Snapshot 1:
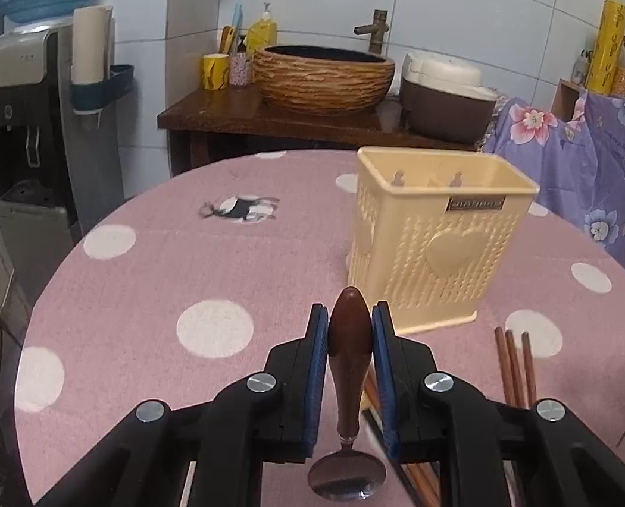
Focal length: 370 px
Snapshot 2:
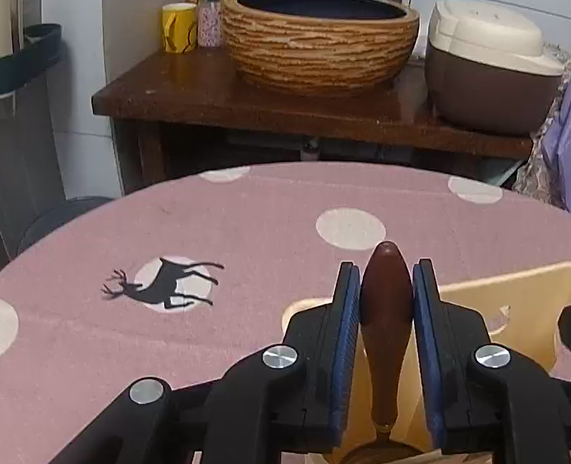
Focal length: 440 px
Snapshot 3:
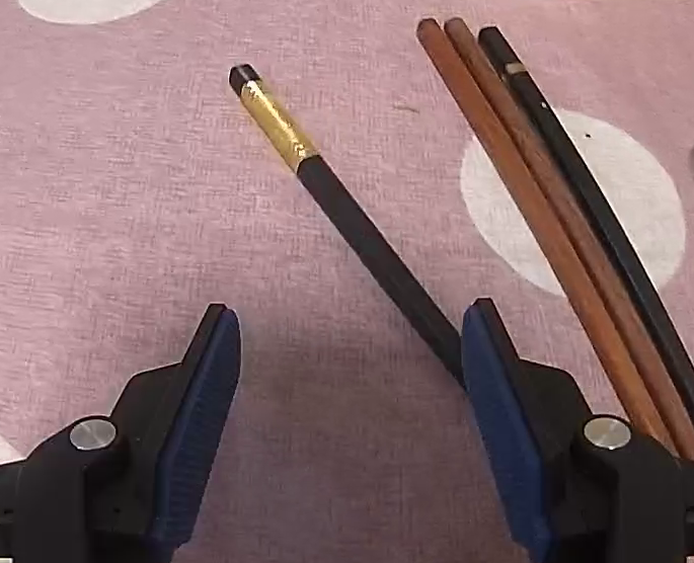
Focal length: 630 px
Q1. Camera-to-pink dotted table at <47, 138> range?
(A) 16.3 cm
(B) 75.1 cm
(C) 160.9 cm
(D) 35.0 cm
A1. A

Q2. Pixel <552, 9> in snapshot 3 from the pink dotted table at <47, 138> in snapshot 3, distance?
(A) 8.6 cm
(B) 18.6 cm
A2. B

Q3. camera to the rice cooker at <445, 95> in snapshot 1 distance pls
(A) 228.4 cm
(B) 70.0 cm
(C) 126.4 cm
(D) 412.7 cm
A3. B

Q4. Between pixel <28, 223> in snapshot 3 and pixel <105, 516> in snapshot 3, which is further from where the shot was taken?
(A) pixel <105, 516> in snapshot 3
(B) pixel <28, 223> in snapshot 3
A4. B

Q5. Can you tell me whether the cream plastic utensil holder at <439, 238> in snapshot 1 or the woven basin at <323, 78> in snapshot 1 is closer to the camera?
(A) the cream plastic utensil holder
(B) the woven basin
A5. A

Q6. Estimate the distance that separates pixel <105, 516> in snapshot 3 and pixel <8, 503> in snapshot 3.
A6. 1.6 cm

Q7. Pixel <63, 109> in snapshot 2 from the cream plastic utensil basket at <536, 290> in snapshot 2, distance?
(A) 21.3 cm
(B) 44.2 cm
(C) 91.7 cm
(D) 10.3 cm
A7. C

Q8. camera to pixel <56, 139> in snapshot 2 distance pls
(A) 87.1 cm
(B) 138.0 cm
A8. A

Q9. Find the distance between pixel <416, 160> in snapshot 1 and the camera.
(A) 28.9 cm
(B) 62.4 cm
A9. A

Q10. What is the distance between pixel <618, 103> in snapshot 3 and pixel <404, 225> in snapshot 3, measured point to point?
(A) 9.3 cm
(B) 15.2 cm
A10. A

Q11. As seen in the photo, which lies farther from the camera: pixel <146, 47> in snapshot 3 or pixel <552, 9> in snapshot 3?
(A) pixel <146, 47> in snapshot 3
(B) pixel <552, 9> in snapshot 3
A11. B

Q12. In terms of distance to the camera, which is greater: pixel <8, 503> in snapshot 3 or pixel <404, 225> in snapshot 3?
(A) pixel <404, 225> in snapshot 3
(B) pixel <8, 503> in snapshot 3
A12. A

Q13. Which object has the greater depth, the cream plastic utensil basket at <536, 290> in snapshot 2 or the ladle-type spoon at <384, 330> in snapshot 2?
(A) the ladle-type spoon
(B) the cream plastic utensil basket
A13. B

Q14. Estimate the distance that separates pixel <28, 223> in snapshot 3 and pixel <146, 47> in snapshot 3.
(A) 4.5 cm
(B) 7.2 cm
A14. B

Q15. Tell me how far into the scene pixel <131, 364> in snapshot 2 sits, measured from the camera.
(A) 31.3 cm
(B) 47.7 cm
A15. A

